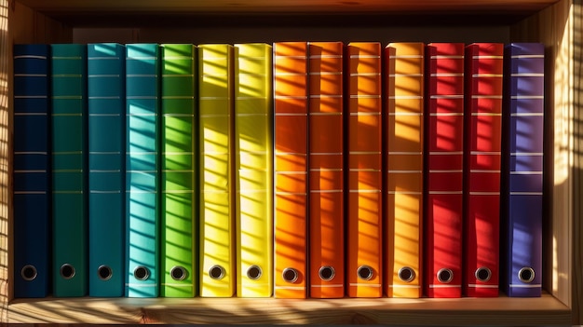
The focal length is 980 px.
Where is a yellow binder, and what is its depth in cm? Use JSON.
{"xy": [217, 170], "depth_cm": 123.8}
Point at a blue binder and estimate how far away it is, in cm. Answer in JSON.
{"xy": [32, 171], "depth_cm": 124.4}
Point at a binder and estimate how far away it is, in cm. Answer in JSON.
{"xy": [290, 169], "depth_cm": 123.0}
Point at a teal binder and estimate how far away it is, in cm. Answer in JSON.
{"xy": [70, 170], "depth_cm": 124.8}
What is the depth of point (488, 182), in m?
1.240
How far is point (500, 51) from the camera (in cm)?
123.4
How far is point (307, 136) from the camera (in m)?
1.235
